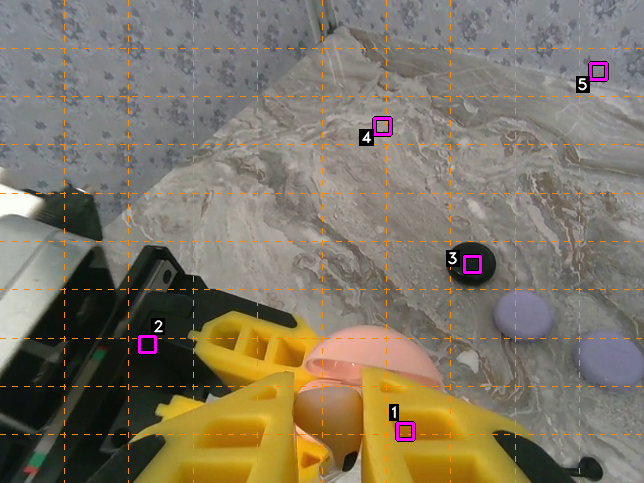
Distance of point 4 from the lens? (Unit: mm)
575
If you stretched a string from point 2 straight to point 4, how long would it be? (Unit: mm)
500
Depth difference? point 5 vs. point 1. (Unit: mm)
452
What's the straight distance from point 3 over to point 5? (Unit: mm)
354
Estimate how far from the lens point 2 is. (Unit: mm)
146
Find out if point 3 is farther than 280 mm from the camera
Yes.
